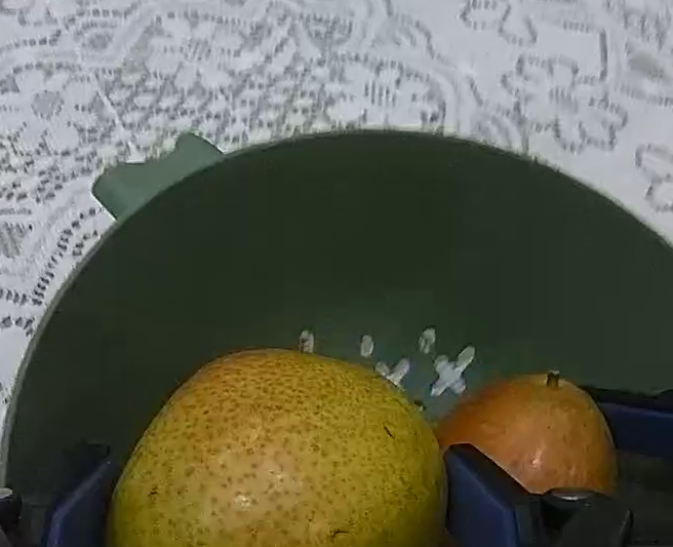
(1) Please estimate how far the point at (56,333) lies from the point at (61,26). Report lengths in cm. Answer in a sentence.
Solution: My estimate is 24.0cm.
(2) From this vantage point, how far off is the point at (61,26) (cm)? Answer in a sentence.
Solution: The camera is 35.1cm from the point at (61,26).
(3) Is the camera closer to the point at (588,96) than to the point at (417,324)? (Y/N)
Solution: N
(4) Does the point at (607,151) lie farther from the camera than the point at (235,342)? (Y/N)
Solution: Y
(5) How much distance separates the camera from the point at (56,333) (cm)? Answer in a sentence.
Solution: Its depth is about 16.8cm.
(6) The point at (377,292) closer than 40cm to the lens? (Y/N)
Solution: Y
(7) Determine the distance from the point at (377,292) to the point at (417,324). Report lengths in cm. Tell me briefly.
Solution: About 2.0cm apart.
